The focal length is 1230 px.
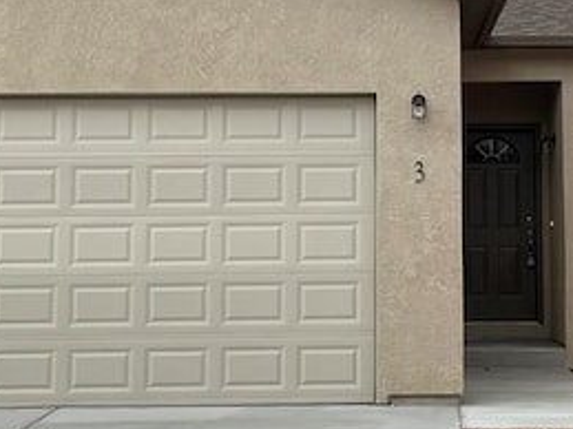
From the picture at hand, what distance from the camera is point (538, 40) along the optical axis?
38.0ft

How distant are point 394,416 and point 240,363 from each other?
4.45ft

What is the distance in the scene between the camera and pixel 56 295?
31.5 ft

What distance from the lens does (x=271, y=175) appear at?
9.54 meters

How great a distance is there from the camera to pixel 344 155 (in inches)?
372

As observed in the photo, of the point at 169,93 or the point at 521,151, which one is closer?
the point at 169,93

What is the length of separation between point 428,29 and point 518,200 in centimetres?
430

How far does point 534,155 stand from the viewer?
13097mm

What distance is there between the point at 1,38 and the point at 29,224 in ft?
4.68

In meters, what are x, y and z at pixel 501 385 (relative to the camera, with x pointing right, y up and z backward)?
(1.79, -1.43, -10.24)

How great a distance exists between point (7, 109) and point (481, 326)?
19.4 feet

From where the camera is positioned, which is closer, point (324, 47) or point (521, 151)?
point (324, 47)

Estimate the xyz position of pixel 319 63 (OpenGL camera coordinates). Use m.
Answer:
(0.25, 1.16, -9.37)

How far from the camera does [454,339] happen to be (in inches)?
364

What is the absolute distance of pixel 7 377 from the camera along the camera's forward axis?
9.65 metres

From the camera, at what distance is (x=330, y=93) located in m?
9.41

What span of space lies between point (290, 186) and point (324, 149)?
385mm

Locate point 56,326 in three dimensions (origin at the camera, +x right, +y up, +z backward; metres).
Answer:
(-1.72, -0.83, -9.61)

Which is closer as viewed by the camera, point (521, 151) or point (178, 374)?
point (178, 374)

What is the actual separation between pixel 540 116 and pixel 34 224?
5792 mm

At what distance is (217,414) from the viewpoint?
358 inches
